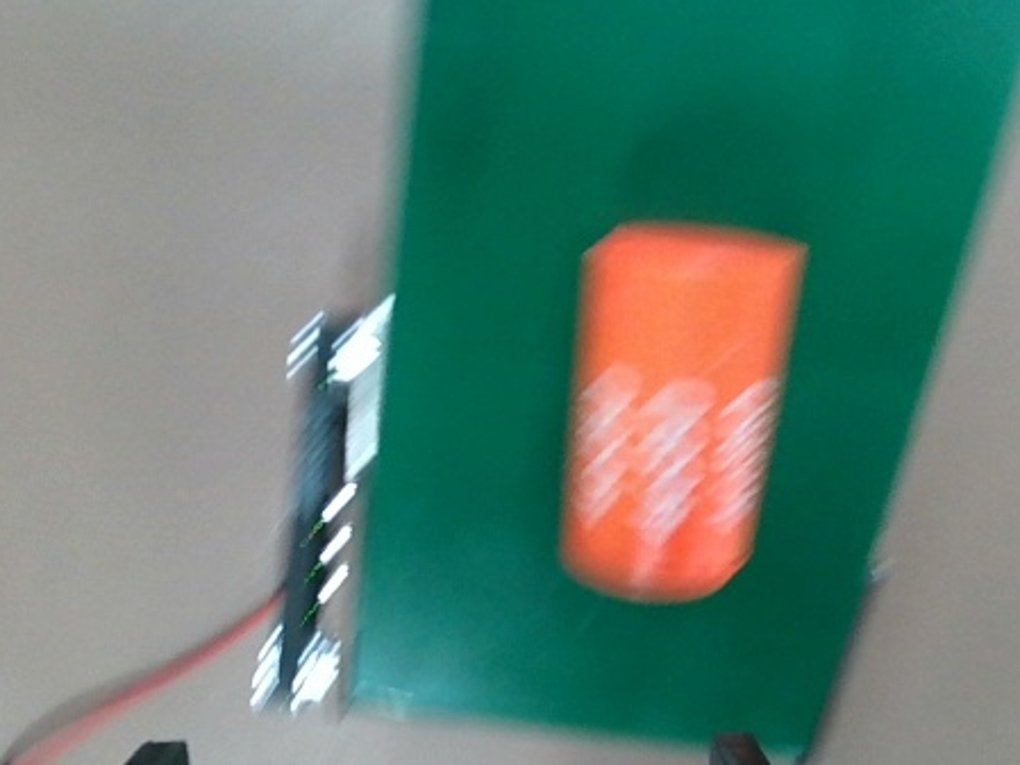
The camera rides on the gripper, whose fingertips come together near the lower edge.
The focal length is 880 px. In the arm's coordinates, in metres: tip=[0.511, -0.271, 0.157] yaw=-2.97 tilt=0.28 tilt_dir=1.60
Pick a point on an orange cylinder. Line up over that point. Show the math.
Orange cylinder: at (680, 412)
Going straight down, the gripper lands at: (487, 522)
Error right in the picture ≈ 0.045 m
Error up in the picture ≈ 0.051 m
Picture right, in the arm's axes = (cos(yaw), sin(yaw)) = (cos(-2.97), sin(-2.97)) = (-0.985, -0.171)
Picture up, in the arm's axes = (-sin(yaw), cos(yaw)) = (0.171, -0.985)
Move = error right * picture right + error up * picture up = 0.045 * (-0.985, -0.171) + 0.051 * (0.171, -0.985) = (-0.036, -0.058) m
New position = tip + move = (0.511, -0.271) + (-0.036, -0.058) = (0.475, -0.329) m
Length of the move = sqrt((-0.036)^2 + (-0.058)^2) = 0.068 m
Lined up before the move (within 0.02 m)? 0.068 >= 0.02, so no
